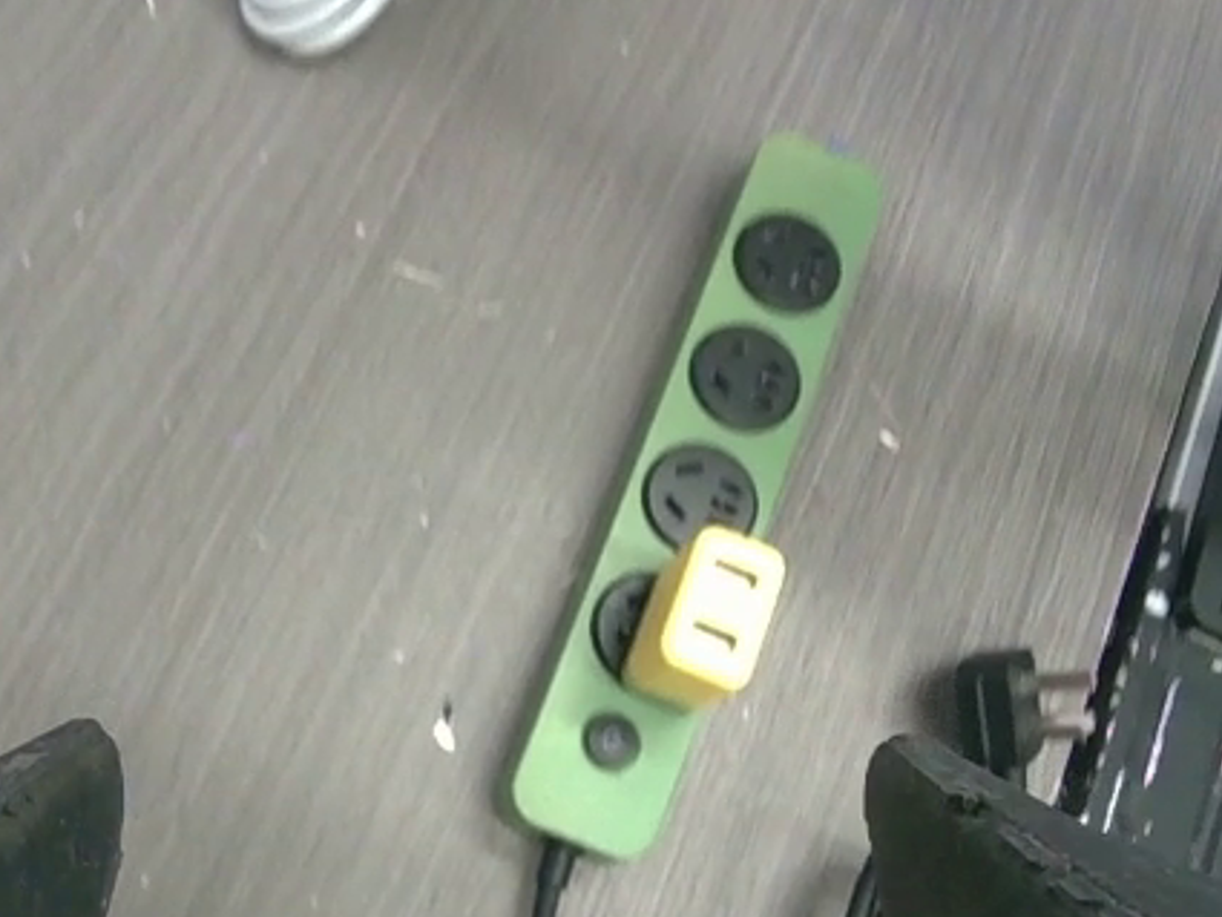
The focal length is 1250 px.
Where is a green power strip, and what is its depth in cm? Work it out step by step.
Pixel: (596, 763)
Edges: (632, 470), (766, 522)
Span in the image = √((766 − 632)² + (522 − 470)²) = 144 px
Actual span ≈ 4.4 cm
Distance from the camera = focal length × actual span / span in the image = 1250 × 4.4 / 144 = 38.2 cm
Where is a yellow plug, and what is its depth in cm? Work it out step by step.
Pixel: (717, 590)
Edges: (675, 706), (738, 533)
Span in the image = √((738 − 675)² + (706 − 533)²) = 184 px
Actual span ≈ 4.9 cm
Distance from the camera = focal length × actual span / span in the image = 1250 × 4.9 / 184 = 33.3 cm
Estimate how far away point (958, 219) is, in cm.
45.5
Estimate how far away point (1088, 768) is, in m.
0.414
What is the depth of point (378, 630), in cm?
38.5
